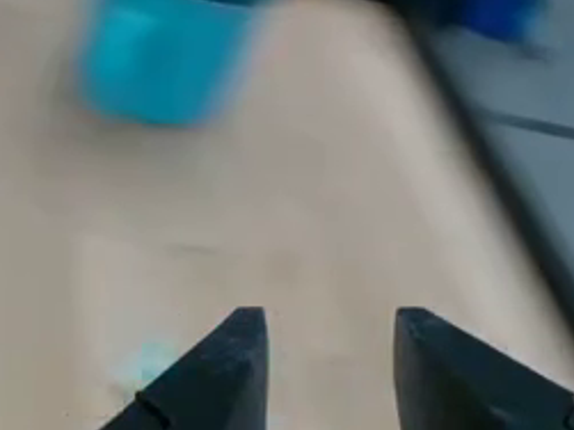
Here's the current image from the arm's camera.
Of the two, the point at column 133, row 193 and the point at column 325, row 28, the farther is the point at column 325, row 28.
Of the two, the point at column 540, row 287 and the point at column 133, row 99, the farther is the point at column 540, row 287.
Of the two, the point at column 428, row 232 and the mug at column 172, row 10, the farther is the point at column 428, row 232.
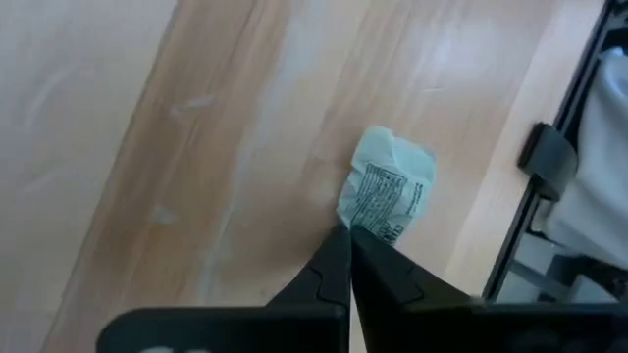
Of the two, the point at column 481, row 110 and the point at column 4, row 263, the farther is the point at column 481, row 110.
Of the two, the point at column 529, row 102 and the crumpled pale green sachet at column 386, row 192, the farther is the point at column 529, row 102.
Of the two, the point at column 235, row 140 and the point at column 411, row 113, the farther is the point at column 411, row 113.
